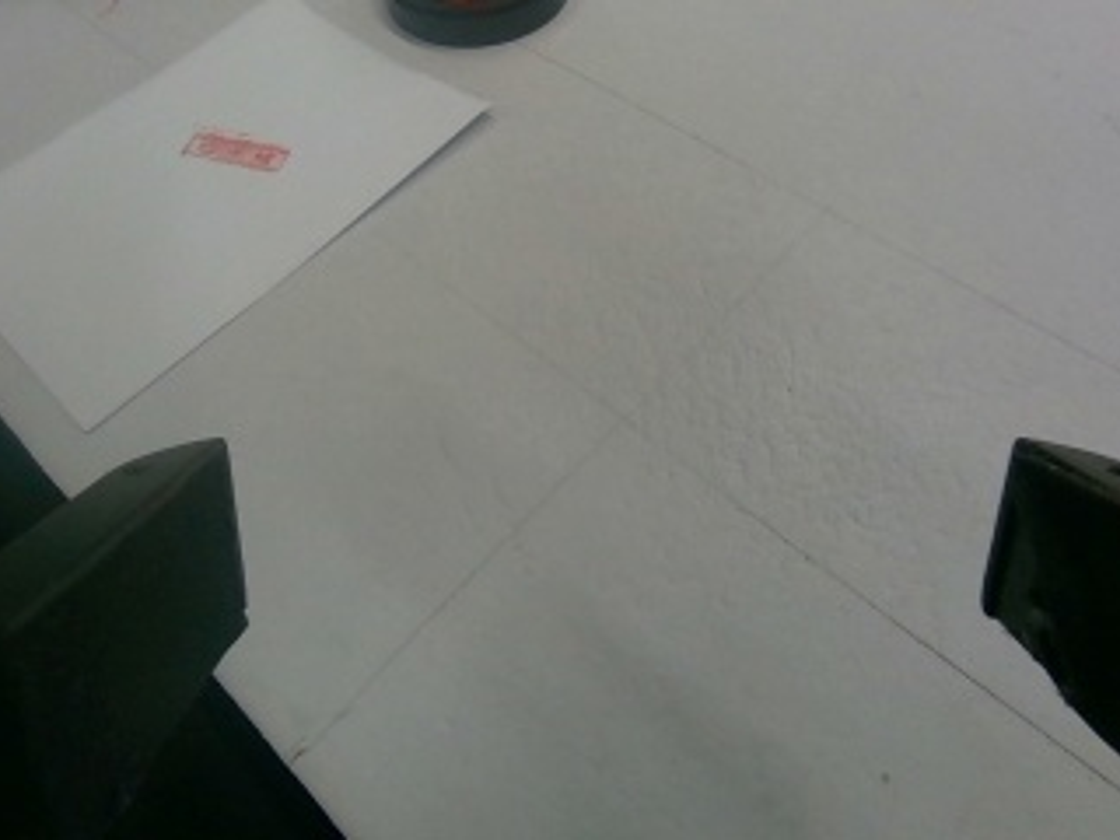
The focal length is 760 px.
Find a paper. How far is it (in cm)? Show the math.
Location: (152, 218)
Edge pixels: (1, 332), (362, 50)
Size in the image = √((362 − 1)² + (332 − 50)²) = 458 px
Real size ≈ 14.8 cm
Distance from the camera = focal length × real size / size in the image = 760 × 14.8 / 458 = 24.6 cm
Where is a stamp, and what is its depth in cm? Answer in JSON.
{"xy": [225, 148], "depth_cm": 24.6}
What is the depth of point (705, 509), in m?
0.18
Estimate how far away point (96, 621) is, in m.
0.07
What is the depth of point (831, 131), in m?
0.24
